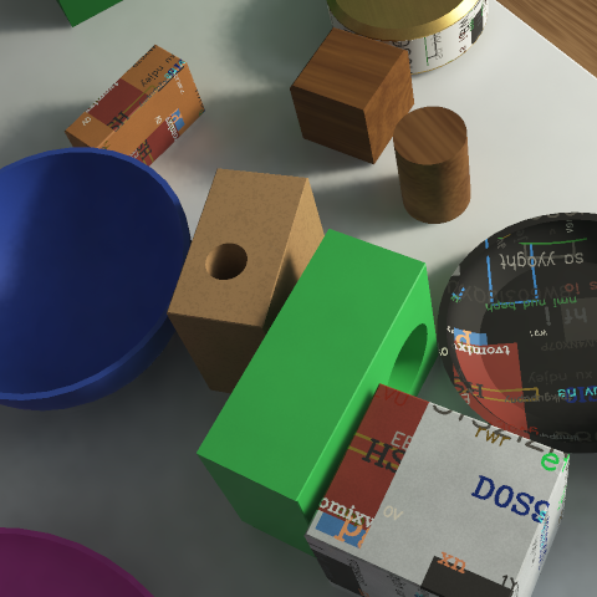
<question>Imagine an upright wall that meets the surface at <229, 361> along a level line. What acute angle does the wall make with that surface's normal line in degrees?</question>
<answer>Around 90 deg.</answer>
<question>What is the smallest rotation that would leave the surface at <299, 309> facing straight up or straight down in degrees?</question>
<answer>Around 0 deg.</answer>
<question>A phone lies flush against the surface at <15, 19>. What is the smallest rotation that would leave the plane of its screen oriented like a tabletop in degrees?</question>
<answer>Around 0 deg.</answer>
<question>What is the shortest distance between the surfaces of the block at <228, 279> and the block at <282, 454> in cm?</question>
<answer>Around 0.5 cm.</answer>
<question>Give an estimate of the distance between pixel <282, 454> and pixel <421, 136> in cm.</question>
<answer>Around 17.8 cm.</answer>
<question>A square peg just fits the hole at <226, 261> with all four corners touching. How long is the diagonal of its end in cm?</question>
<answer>Around 1.8 cm.</answer>
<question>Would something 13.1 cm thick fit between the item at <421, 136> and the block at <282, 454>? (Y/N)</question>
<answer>N.</answer>
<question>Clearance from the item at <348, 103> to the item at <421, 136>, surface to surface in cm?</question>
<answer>Around 2.1 cm.</answer>
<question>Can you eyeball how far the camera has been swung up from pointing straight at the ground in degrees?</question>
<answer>Around 31 deg.</answer>
